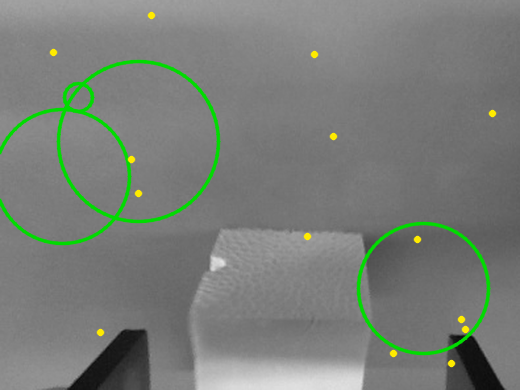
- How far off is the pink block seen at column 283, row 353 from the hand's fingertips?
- 0.7 cm
